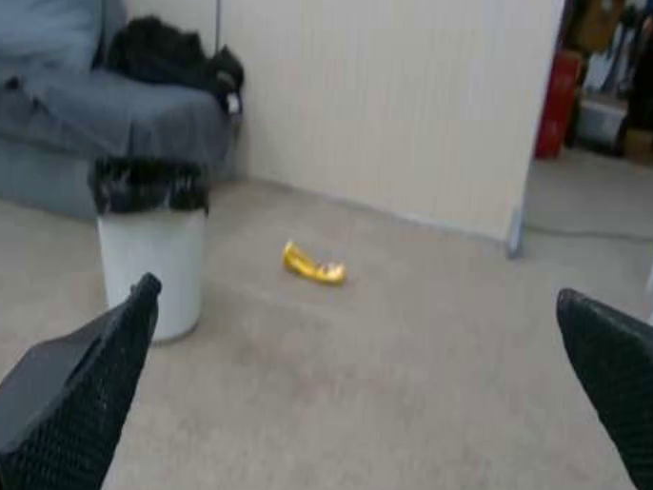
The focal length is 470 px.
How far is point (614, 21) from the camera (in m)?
4.989
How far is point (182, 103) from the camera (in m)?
1.561
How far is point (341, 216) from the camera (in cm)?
182.3
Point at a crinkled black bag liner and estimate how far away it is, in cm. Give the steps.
Position in the image: (130, 189)
Edge pixels: (90, 186), (207, 186)
Size in pixels = 207 - 90 = 117 px
True size ≈ 21.9 cm
Distance = focal length · true size / size in pixels = 470 · 21.9 / 117 = 88.0 cm
